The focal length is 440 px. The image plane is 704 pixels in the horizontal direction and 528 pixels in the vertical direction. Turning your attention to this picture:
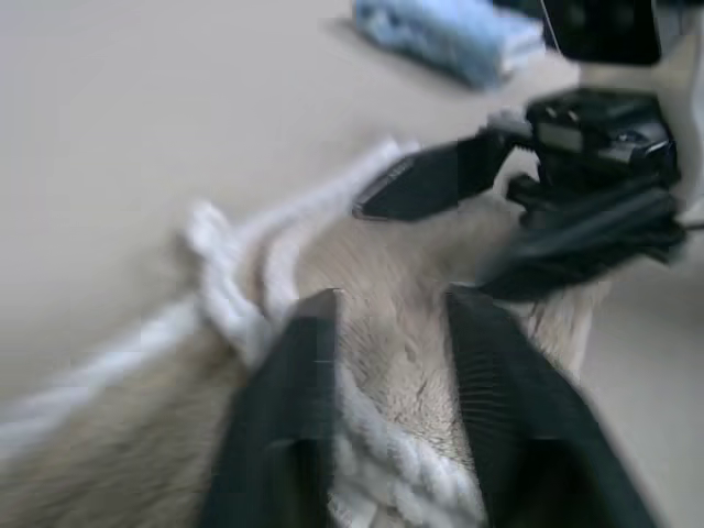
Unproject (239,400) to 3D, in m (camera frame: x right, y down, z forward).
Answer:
(-0.018, 0.021, 0.067)

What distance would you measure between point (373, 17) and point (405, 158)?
0.870 feet

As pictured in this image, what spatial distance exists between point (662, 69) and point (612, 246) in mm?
69

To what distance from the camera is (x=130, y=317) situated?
12.7 cm

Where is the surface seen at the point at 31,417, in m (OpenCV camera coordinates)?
(-0.077, 0.036, 0.101)

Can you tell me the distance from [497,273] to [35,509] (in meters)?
0.120

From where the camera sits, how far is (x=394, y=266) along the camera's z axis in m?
0.162

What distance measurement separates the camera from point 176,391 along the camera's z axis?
111 mm

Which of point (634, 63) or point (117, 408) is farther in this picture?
point (634, 63)

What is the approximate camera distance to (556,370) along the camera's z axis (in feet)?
0.228

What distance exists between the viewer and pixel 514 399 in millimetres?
65

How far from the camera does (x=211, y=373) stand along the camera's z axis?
0.116 m

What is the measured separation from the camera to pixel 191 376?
0.115 meters

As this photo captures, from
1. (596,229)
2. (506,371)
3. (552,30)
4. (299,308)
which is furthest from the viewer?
(552,30)

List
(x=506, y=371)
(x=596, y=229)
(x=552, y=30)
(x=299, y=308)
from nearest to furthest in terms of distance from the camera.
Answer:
(x=506, y=371), (x=299, y=308), (x=596, y=229), (x=552, y=30)

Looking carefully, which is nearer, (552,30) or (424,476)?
(424,476)

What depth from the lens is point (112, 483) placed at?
0.094 m

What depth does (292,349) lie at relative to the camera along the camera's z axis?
0.075 metres

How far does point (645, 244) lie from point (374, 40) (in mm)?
333

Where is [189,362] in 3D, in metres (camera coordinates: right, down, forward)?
(-0.045, 0.026, 0.117)

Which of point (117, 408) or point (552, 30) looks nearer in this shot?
point (117, 408)

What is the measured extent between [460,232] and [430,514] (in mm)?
119

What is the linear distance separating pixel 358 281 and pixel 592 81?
12.1cm
